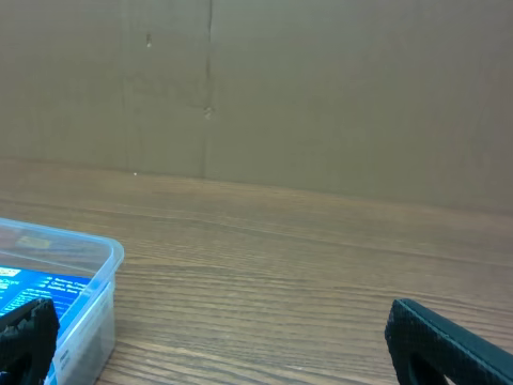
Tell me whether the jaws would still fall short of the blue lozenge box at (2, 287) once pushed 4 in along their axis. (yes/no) yes
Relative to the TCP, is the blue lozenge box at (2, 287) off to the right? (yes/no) no
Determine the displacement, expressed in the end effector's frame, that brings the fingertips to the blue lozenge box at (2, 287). 6.5 in to the left, 4.2 in down, 5.4 in forward
